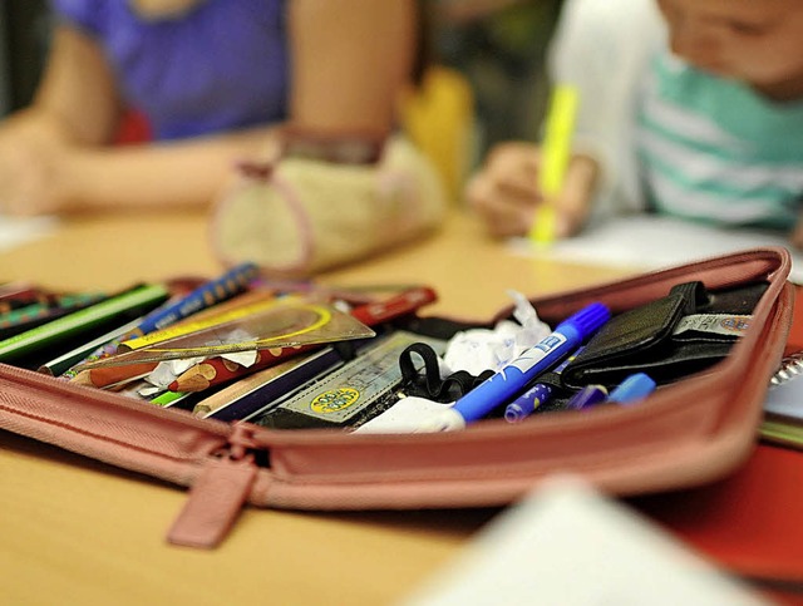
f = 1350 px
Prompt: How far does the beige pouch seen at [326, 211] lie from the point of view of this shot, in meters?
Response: 0.943 meters.

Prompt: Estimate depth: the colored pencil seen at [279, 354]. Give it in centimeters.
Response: 65.6 centimeters.

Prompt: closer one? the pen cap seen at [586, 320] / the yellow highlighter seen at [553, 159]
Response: The pen cap.

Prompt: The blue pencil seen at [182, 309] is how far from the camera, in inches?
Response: 28.5 inches.

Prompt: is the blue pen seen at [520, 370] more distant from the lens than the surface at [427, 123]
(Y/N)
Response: N.

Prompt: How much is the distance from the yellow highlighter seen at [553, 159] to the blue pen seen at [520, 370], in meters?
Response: 0.467 meters.

